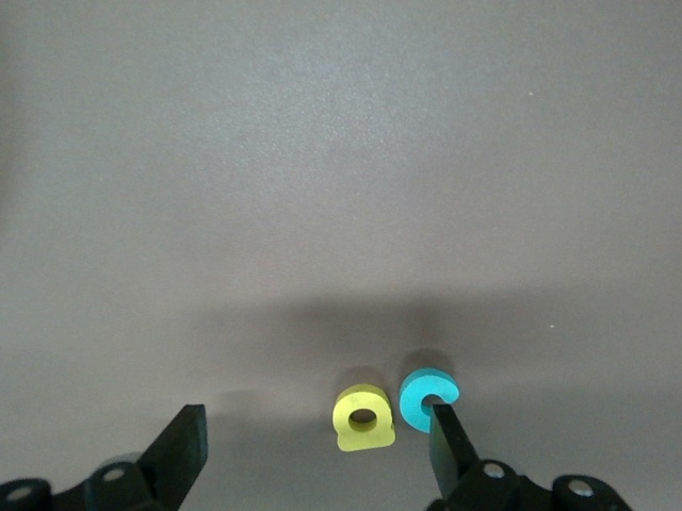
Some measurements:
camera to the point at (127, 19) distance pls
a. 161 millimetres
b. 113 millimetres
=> a.
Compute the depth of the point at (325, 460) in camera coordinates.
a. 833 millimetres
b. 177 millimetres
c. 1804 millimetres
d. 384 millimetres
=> b.
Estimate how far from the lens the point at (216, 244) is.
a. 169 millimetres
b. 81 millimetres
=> a.
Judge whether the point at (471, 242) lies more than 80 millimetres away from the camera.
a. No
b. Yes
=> b.
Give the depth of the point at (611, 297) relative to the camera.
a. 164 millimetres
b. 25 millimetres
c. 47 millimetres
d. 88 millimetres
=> a.
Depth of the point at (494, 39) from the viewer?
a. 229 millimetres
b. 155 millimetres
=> b.
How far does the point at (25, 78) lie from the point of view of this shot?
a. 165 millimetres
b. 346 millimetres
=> a.
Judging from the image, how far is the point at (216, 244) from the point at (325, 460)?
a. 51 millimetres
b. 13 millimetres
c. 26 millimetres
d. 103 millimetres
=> d.
